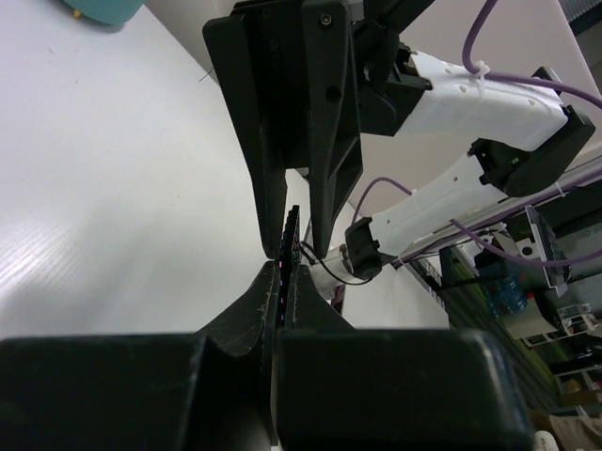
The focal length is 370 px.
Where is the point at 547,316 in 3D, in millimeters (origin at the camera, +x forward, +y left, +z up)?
(4192, -2795, -1038)

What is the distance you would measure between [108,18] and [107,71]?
0.296 ft

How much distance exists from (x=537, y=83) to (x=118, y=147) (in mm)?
502

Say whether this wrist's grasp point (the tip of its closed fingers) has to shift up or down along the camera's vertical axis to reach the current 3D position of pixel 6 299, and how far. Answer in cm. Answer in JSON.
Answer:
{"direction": "down", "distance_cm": 4.7}

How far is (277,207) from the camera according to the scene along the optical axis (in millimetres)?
203

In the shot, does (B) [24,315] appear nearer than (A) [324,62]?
No

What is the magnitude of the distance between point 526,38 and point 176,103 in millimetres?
618

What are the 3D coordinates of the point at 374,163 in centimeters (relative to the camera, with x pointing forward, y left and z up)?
(88.5, -16.8, 15.1)

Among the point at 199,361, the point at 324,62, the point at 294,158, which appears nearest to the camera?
the point at 199,361

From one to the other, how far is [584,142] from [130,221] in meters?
0.525

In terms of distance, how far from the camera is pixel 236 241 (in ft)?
1.920

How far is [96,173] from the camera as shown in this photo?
1.469ft

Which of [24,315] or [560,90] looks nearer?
[24,315]

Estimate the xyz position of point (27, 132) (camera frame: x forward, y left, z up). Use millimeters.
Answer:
(405, 308, 105)

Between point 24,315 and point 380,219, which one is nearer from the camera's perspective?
point 24,315

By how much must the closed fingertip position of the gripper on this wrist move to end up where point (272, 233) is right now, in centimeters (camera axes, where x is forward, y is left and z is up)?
(4.3, 1.0, 1.5)

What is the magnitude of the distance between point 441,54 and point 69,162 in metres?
0.632

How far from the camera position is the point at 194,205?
55.0cm

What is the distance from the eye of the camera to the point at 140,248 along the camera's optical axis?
1.472ft

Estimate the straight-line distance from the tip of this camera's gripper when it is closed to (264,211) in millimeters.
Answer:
51

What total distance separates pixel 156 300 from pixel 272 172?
0.302 metres

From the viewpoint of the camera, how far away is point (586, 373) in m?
4.383

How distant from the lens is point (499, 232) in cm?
94.8

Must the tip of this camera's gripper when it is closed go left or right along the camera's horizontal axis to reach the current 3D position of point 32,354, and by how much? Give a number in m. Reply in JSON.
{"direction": "left", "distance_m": 0.018}

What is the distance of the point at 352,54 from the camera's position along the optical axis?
7.51 inches

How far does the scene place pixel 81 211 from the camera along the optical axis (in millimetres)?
412

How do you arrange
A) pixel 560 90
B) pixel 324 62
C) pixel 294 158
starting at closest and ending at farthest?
pixel 324 62
pixel 294 158
pixel 560 90
